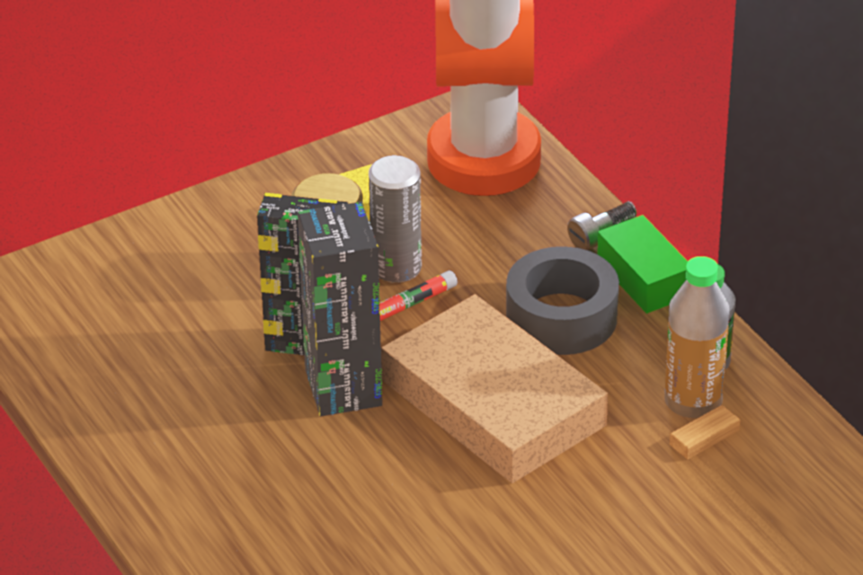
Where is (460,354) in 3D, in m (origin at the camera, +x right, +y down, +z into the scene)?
(0.029, 0.067, 3.012)

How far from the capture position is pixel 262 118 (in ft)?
14.646

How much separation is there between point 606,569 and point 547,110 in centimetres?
170.9

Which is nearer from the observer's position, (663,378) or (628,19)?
(663,378)

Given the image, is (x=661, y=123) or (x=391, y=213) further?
(x=661, y=123)

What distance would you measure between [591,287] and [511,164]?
204 mm

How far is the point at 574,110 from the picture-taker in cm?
447.2

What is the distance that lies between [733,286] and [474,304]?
852mm

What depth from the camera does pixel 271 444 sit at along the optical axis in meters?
2.981

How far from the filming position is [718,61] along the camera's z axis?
456.0 cm

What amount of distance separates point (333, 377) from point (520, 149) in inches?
16.82

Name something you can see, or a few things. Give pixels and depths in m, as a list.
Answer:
- can (395, 217): 3.101 m

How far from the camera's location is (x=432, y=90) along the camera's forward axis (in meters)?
4.512

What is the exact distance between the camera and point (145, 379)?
3.054 m

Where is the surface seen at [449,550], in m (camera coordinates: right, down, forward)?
(0.017, 0.249, 2.868)

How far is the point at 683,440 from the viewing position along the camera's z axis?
2956mm

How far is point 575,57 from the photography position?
4.572 m

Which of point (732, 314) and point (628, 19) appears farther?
point (628, 19)
